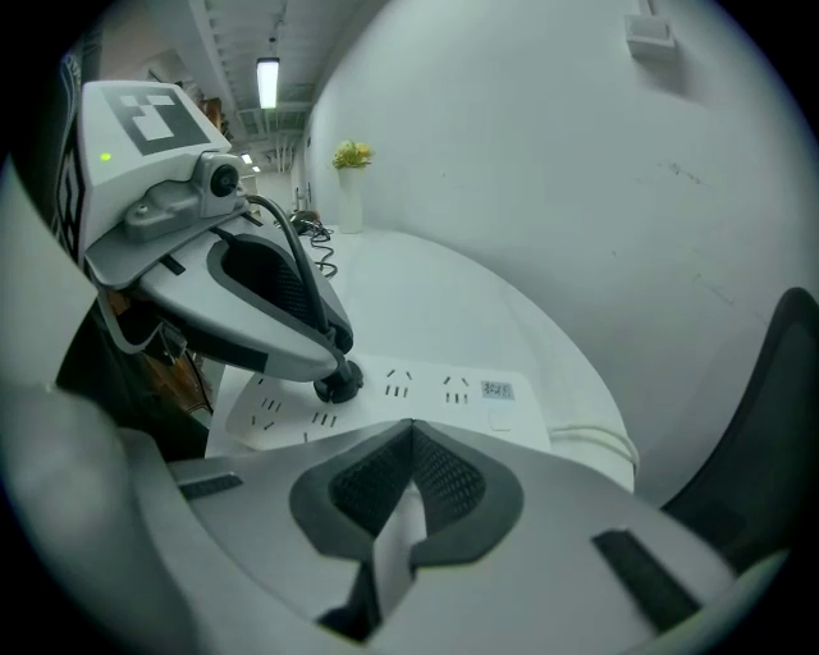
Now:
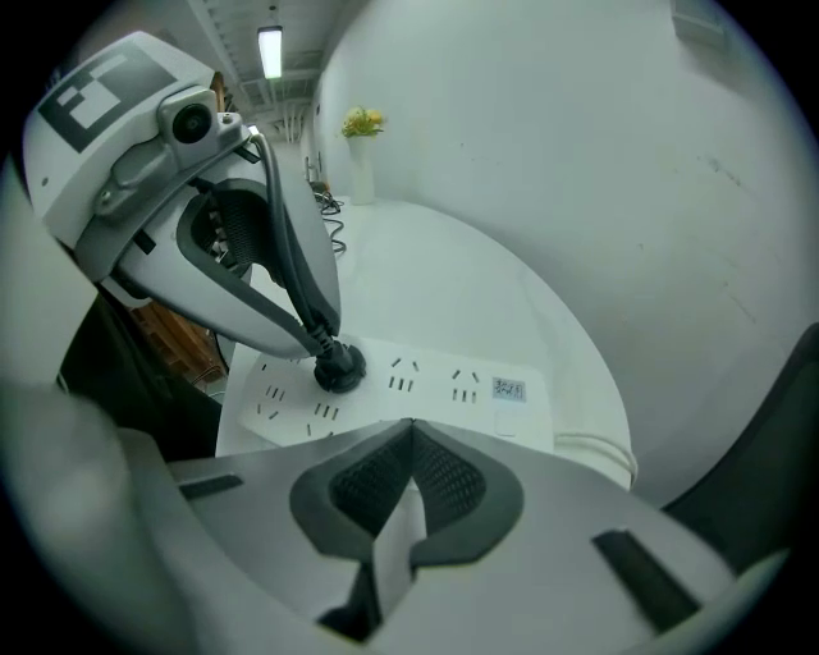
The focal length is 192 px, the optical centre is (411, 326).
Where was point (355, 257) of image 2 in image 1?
[346, 281]
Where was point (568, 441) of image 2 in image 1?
[564, 435]
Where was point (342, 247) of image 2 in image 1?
[334, 270]
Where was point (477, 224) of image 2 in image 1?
[460, 248]
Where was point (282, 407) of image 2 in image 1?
[278, 417]
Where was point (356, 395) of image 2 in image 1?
[353, 404]
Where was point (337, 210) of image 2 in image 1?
[327, 237]
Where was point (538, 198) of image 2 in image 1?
[514, 221]
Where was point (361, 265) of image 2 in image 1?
[353, 288]
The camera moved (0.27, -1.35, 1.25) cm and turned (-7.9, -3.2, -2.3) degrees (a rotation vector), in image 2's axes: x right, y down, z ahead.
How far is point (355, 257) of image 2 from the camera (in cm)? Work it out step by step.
Same point in image 1: (346, 281)
Lens distortion: small
Without the rotation = (346, 281) rotated by (7.9, 3.2, 2.3) degrees = (358, 251)
Parallax in y = 251 - 257 = -6 px, too small to triangulate
Depth ≈ 33.5 cm
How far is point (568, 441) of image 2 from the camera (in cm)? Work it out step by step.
Same point in image 1: (564, 435)
Lens distortion: too large to triangulate
Depth ≈ 12.5 cm
